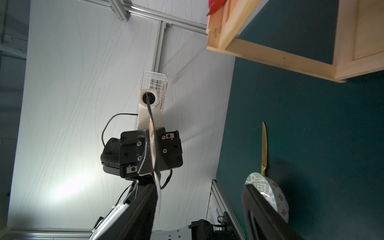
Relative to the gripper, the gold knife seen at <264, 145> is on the right.
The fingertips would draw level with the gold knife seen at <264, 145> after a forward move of 9.1 inches.
